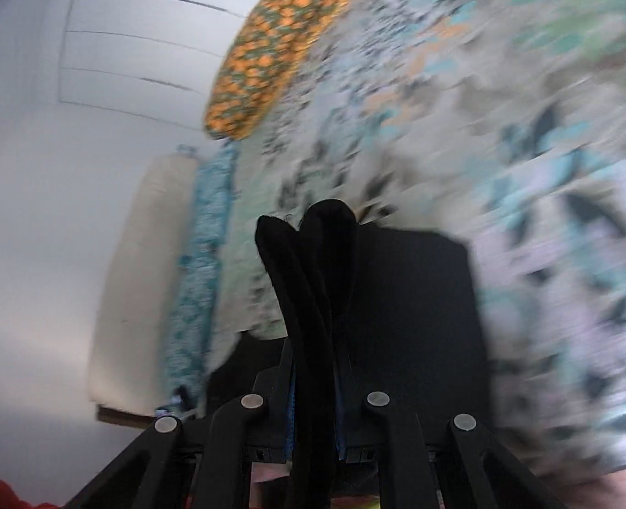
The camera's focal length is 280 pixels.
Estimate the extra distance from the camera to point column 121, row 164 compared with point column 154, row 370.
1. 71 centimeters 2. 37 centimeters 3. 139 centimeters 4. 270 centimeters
1

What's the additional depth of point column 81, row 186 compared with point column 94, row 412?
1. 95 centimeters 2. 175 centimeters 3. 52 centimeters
3

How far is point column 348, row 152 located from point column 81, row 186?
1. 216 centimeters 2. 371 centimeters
1

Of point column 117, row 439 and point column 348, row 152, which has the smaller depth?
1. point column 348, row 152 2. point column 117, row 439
1

